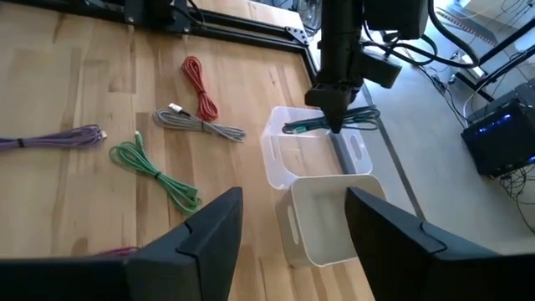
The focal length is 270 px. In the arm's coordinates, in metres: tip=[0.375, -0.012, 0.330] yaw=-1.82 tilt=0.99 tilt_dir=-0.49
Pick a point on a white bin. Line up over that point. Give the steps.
White bin: pixel (311, 213)
Going straight down, the gripper lands at: (195, 291)
Gap right in the image: about 0.192 m
Gap up in the image: about 0.140 m
Image right, in the arm's axes = (cos(yaw), sin(yaw)) = (cos(-1.82), sin(-1.82)) = (-0.247, -0.969)
Image up, in the arm's axes = (-sin(yaw), cos(yaw)) = (0.969, -0.247)
Move = gap right * image right + gap up * image up = 0.192 * (-0.247, -0.969) + 0.140 * (0.969, -0.247) = (0.088, -0.221) m
Goal = tip + move = (0.375, -0.012) + (0.088, -0.221) = (0.463, -0.233) m
Length of the move = sqrt(0.088^2 + (-0.221)^2) = 0.238 m
Lined up before the move (within 0.02 m)? 0.238 >= 0.02, so no
